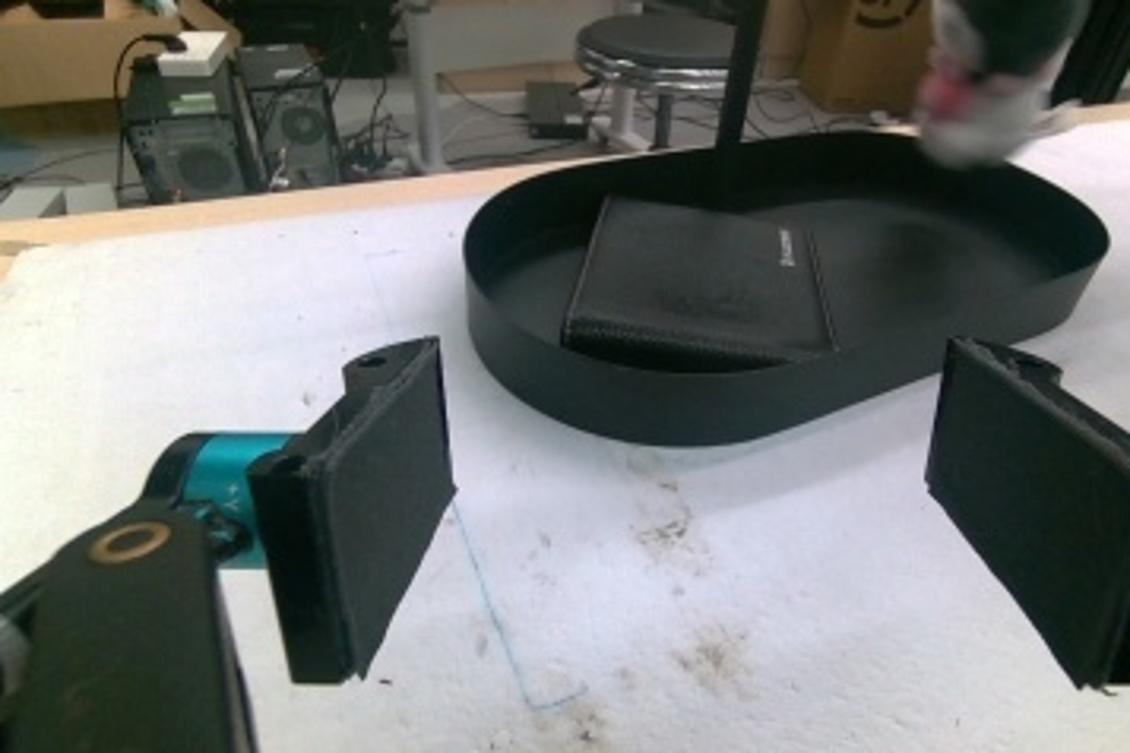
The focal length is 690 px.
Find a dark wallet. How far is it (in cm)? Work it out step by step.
Position in the image: (697, 302)
Edges: (585, 274), (828, 312)
Size in pixels = √((828 - 585)² + (312 - 274)²) = 246 px
Physical size ≈ 9.4 cm
Depth = focal length · physical size / size in pixels = 690 · 9.4 / 246 = 26.4 cm
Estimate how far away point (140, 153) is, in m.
1.110
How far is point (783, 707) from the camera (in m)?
0.158
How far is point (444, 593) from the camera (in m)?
0.174
